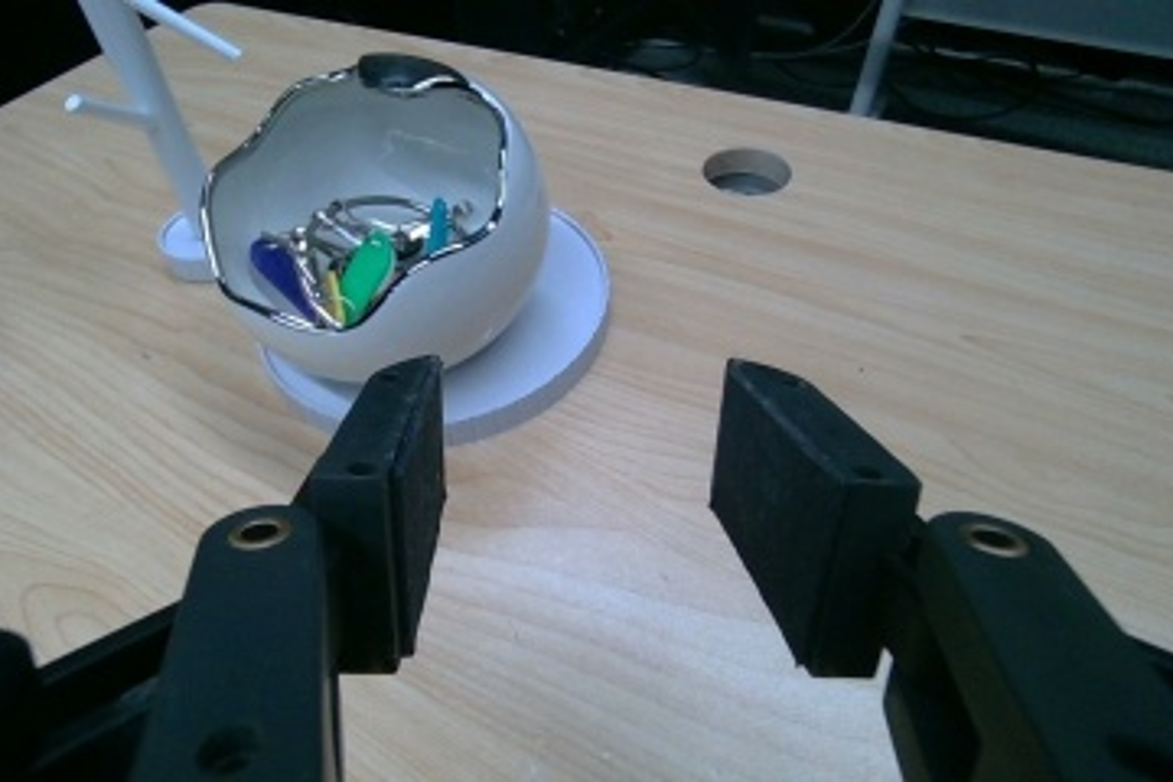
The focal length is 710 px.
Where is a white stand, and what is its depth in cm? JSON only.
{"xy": [151, 112], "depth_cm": 33.0}
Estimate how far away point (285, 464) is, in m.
0.298
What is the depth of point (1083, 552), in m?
0.245
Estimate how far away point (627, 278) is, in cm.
35.7
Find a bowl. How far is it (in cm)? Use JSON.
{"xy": [373, 206], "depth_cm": 32.6}
